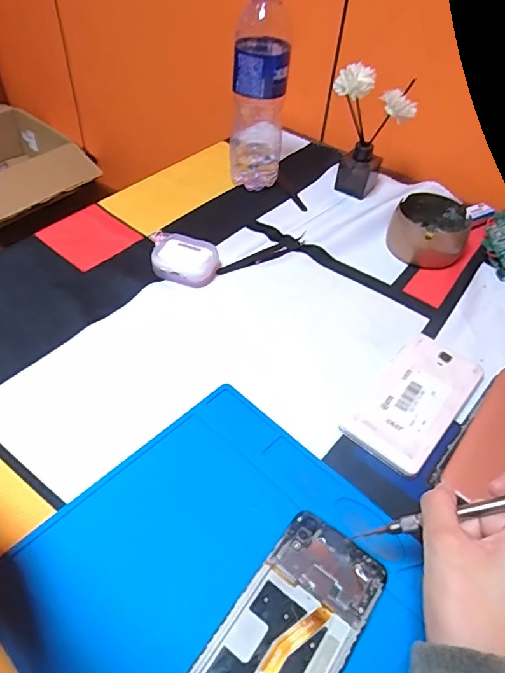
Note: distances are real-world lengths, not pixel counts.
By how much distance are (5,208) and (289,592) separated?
0.998 m

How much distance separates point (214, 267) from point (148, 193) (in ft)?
0.671

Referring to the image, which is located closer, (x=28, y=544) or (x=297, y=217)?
(x=28, y=544)

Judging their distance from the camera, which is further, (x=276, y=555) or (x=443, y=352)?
(x=443, y=352)

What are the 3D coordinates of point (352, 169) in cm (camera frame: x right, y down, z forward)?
(13.3, -22.1, 63.7)

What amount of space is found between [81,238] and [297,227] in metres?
0.254

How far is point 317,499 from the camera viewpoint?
1.173ft

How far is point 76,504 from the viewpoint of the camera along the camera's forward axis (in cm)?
34.0

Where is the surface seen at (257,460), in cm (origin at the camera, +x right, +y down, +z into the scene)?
(0.4, 9.7, 37.6)

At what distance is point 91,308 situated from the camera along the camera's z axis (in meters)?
0.474

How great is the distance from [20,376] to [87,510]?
144 millimetres

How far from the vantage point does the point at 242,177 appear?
2.114 feet

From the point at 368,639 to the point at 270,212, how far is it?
46.7cm

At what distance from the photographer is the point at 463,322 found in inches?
19.41

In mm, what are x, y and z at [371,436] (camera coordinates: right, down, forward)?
(96, 80, 388)

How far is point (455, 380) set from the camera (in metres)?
0.429

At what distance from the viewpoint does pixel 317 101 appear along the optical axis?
720 mm

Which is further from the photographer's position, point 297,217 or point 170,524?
point 297,217

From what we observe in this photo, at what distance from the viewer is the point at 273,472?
1.218 ft

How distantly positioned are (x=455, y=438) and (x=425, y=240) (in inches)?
9.50

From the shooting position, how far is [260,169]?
642 mm

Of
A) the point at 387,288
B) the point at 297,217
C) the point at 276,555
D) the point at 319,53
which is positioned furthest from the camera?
the point at 319,53

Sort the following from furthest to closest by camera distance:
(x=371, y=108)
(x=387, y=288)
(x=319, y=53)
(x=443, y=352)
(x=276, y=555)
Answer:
(x=371, y=108) > (x=319, y=53) > (x=387, y=288) > (x=443, y=352) > (x=276, y=555)
